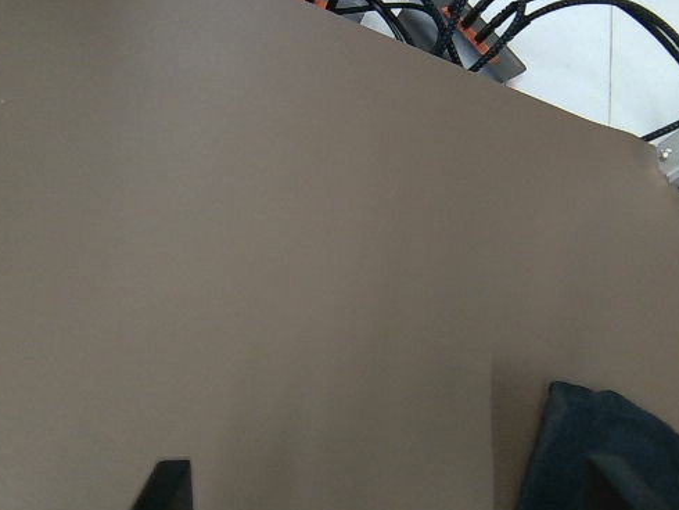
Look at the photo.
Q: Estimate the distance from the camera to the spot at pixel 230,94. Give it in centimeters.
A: 33.6
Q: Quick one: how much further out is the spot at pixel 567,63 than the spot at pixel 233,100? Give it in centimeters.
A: 20.3
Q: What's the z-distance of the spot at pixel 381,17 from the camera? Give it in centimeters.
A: 44.8
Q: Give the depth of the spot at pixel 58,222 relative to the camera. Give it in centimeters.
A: 28.2
